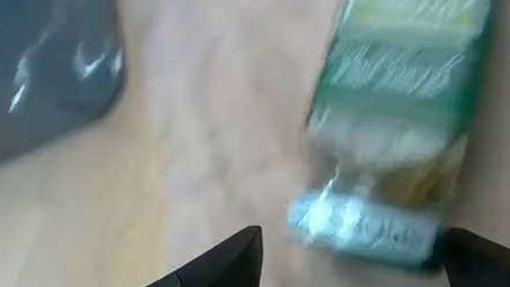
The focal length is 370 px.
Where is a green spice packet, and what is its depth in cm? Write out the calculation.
Location: (394, 99)
Edges: (317, 84), (471, 122)
Span in the image = √((471 - 317)² + (122 - 84)²) = 159 px
True span ≈ 3.9 cm
Depth = focal length × true span / span in the image = 370 × 3.9 / 159 = 9.1 cm
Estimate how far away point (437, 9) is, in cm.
9.3
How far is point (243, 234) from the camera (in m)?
0.10
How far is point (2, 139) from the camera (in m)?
0.19
